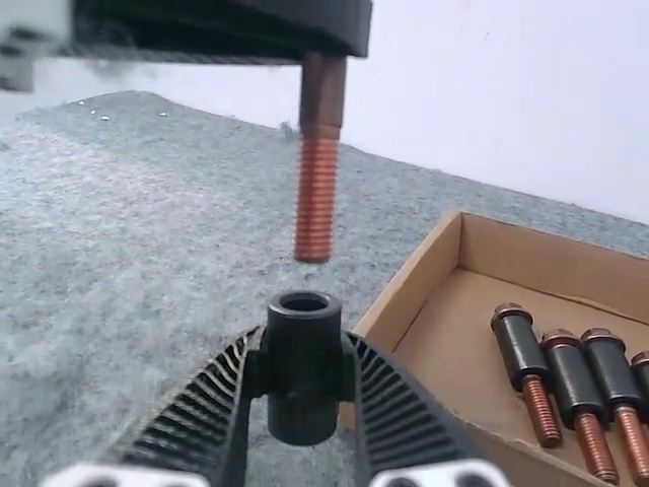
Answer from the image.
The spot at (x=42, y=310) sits 24.8 cm from the camera.
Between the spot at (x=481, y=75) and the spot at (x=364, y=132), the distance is 13.6 cm.
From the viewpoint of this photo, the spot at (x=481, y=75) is 40.6 cm away.
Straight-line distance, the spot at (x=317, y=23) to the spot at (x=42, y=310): 24.2 cm.
